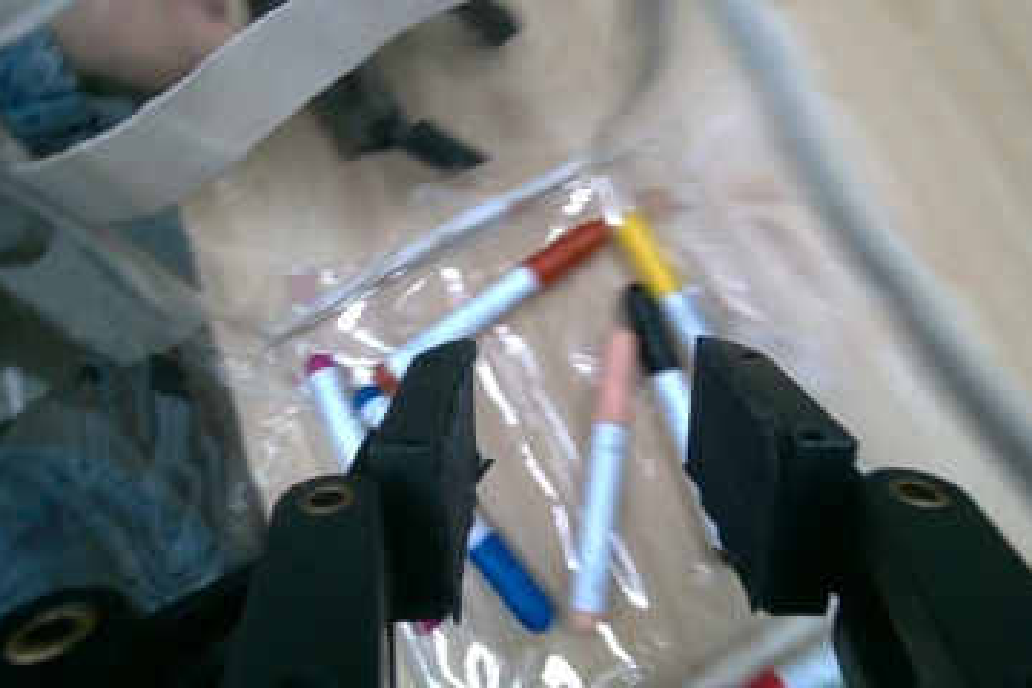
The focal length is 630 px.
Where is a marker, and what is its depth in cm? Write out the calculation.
Pixel: (577, 245)
Opposite edges: (375, 381), (607, 226)
Size in the image = sqrt((607 - 375)**2 + (381 - 226)**2) = 279 px
Physical size ~ 13.6 cm
Depth = focal length * physical size / size in the image = 630 * 13.6 / 279 = 30.7 cm
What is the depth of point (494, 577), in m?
0.270
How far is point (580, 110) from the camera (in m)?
0.343
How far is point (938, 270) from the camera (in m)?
0.310
